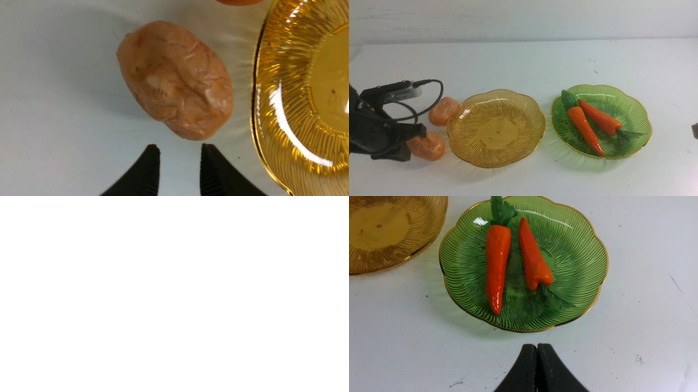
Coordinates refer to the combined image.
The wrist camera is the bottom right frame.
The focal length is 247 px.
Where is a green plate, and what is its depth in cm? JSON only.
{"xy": [580, 259], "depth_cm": 41.0}
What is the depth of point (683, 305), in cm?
39.4
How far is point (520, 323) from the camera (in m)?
0.342
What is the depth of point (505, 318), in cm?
35.6
